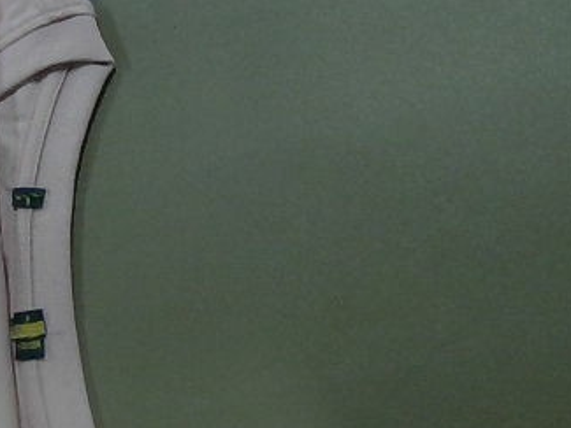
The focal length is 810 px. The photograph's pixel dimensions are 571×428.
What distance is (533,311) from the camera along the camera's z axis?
0.265 metres

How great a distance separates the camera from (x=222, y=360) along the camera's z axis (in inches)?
11.04

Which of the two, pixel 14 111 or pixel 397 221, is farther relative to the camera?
pixel 14 111

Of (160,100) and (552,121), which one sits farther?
(160,100)

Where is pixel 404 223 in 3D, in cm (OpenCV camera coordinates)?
(4.0, 0.3, 27.5)

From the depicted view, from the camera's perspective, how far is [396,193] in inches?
10.91

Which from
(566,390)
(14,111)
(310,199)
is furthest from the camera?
(14,111)

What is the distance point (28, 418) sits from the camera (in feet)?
0.945

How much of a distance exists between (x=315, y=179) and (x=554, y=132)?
79mm

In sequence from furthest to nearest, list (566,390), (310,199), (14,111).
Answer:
(14,111) → (310,199) → (566,390)

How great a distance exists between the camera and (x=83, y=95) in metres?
0.298

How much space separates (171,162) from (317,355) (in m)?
0.085

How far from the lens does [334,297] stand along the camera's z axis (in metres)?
0.276

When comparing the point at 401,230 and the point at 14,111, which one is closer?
the point at 401,230

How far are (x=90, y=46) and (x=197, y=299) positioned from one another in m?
0.103

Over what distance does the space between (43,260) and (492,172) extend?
0.527 feet

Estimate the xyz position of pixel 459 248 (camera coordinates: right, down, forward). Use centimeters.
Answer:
(5.6, 1.1, 27.2)

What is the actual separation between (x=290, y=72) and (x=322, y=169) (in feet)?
0.121

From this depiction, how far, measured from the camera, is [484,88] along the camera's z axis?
0.276 meters

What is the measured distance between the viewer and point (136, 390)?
11.19 inches

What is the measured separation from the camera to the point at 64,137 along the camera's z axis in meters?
0.297

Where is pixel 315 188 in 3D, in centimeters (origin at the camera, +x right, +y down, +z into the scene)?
(1.0, -0.9, 28.2)
